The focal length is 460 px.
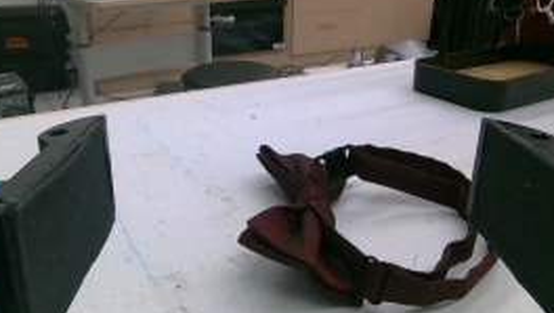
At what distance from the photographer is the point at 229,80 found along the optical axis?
131.5 cm

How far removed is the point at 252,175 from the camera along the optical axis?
298 mm

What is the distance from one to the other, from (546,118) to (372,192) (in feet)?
0.730

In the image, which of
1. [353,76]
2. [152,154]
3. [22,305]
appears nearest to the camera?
[22,305]

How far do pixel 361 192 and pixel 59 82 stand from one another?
2.477 metres

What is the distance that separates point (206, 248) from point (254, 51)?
2.768 metres

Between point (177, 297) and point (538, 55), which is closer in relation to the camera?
point (177, 297)

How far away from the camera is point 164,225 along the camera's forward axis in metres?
0.242

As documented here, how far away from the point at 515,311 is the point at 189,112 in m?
0.292

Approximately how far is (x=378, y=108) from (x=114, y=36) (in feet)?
6.459

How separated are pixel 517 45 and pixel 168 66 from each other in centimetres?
170.7

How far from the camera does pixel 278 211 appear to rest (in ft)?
0.686

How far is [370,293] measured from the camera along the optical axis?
184 millimetres

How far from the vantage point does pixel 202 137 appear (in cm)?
35.3

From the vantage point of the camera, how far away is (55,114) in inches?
15.50

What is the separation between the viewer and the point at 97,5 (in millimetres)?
1292

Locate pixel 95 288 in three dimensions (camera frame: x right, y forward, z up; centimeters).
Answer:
(-7.9, 19.7, -5.7)

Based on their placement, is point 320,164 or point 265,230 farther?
point 320,164

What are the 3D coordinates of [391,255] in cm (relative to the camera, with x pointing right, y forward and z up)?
(5.4, 22.6, -4.7)

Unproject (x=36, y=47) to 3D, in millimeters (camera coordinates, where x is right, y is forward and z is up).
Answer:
(-1267, 2276, 573)

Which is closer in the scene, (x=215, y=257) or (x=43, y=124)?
(x=215, y=257)

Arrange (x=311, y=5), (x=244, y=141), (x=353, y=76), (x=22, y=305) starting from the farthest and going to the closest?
1. (x=311, y=5)
2. (x=353, y=76)
3. (x=244, y=141)
4. (x=22, y=305)

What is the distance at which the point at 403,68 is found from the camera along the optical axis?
56.5 cm
